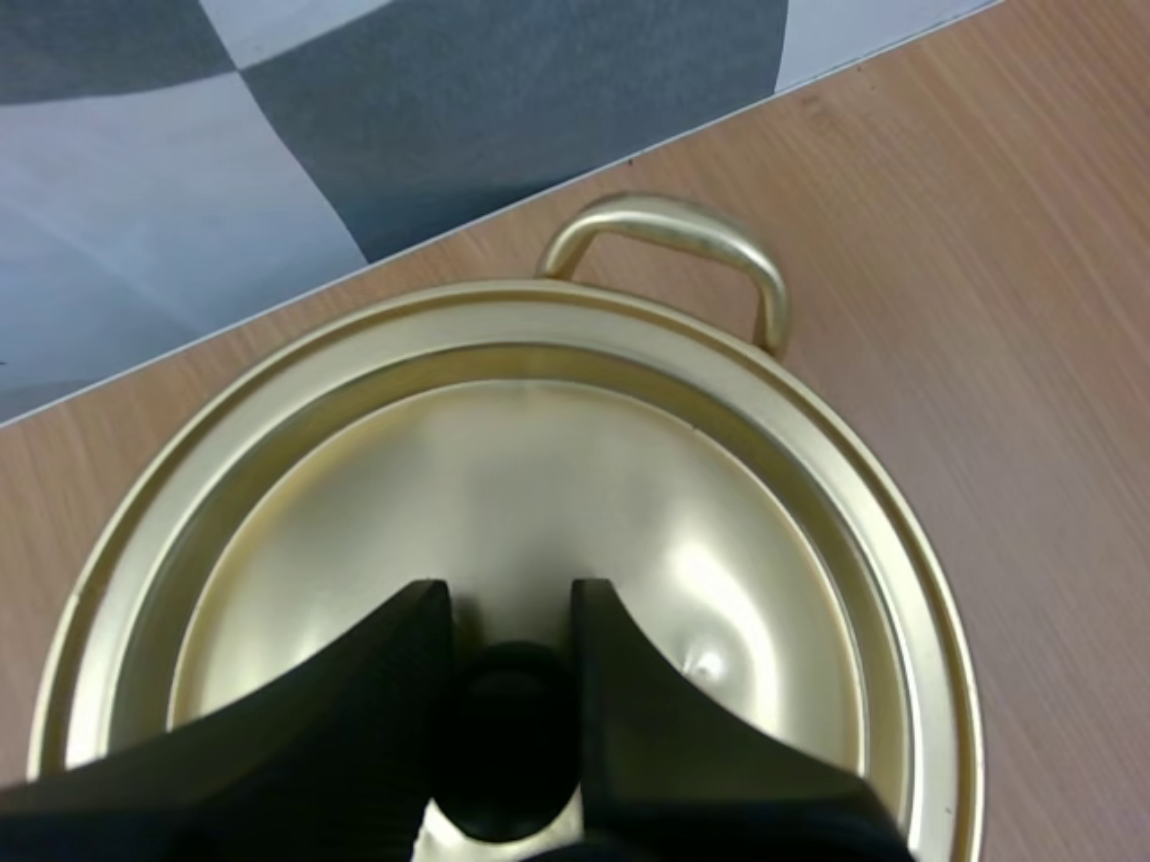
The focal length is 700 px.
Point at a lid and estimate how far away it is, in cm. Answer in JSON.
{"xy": [509, 440], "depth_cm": 14.5}
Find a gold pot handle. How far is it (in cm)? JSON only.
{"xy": [669, 223], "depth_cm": 13.2}
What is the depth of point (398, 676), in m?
0.097
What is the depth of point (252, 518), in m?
0.142
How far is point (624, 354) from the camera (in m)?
0.140
